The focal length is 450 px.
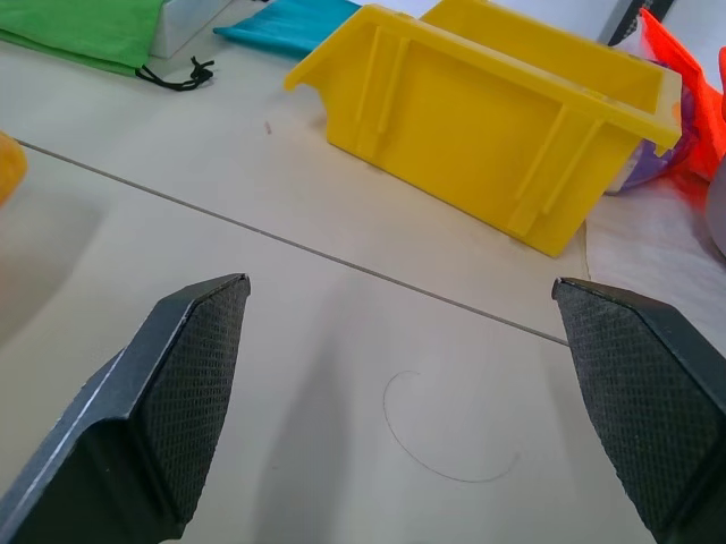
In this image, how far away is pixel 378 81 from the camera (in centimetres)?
22.7

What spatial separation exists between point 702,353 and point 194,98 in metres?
0.296

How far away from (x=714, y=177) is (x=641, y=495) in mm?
252

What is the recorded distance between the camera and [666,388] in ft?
0.213

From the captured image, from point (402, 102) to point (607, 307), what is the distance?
0.177 metres

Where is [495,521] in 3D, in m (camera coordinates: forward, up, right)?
(0.131, -0.074, 0.041)

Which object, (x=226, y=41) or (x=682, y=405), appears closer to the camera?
(x=682, y=405)

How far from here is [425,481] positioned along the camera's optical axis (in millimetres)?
136

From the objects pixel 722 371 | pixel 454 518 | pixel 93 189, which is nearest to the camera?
pixel 722 371

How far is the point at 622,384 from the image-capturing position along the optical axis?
0.075 m

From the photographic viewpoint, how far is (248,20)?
386 mm

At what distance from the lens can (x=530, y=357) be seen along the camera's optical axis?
0.186 meters

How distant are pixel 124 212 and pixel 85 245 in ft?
0.081

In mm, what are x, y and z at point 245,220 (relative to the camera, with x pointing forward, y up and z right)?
(208, 24, -52)

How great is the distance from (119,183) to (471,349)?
0.569 feet

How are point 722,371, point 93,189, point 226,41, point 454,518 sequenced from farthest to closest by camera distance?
point 226,41, point 93,189, point 454,518, point 722,371

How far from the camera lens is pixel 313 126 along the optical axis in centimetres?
29.5

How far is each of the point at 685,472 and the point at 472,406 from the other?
10.1 cm

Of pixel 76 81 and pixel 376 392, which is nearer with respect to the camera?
pixel 376 392

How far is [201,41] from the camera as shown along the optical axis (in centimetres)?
34.6

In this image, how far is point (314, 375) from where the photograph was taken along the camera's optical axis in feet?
0.508

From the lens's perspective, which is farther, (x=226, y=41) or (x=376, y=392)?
(x=226, y=41)

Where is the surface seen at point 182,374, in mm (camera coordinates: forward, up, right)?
(66, -15, -26)
